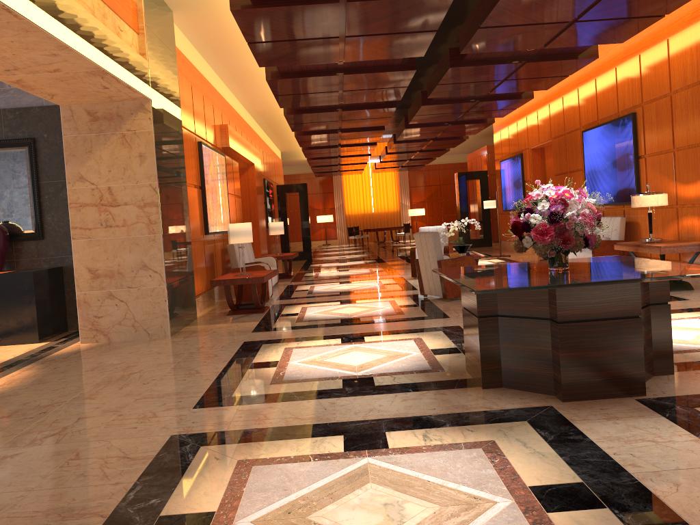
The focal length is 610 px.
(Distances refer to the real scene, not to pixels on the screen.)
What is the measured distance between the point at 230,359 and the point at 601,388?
326cm

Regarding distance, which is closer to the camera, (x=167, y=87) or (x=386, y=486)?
(x=386, y=486)

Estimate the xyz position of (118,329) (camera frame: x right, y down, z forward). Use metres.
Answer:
(-2.67, 1.05, 6.98)

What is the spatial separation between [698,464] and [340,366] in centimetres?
283

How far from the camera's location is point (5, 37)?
4.50 metres

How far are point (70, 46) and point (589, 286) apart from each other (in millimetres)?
4244

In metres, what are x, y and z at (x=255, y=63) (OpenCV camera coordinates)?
(-1.73, -3.19, 11.05)

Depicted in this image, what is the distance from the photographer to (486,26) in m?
6.86

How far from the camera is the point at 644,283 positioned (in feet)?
13.2

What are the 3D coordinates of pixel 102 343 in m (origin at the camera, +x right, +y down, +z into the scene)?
(-2.83, 1.20, 6.91)

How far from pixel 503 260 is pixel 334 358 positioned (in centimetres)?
955

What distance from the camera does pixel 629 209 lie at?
10061 mm

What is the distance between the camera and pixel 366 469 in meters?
2.92

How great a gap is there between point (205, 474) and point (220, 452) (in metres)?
0.29

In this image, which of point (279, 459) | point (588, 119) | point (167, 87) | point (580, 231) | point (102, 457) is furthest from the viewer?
point (588, 119)

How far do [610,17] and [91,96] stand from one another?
5825mm

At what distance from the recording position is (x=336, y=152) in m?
18.5

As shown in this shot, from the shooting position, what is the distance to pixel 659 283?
4103 millimetres

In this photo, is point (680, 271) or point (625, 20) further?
point (625, 20)

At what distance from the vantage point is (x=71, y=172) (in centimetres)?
691

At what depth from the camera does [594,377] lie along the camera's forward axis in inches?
146

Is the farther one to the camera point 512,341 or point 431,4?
point 431,4

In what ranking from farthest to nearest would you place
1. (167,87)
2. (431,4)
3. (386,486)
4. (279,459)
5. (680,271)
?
(167,87)
(431,4)
(680,271)
(279,459)
(386,486)
